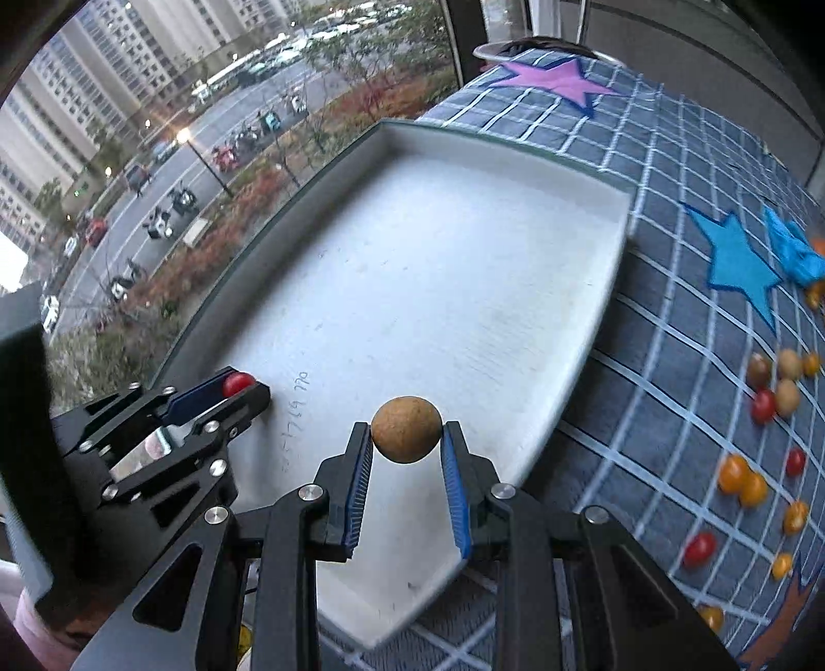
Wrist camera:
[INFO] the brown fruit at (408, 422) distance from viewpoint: 111 millimetres.
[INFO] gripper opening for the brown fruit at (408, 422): 26 millimetres.
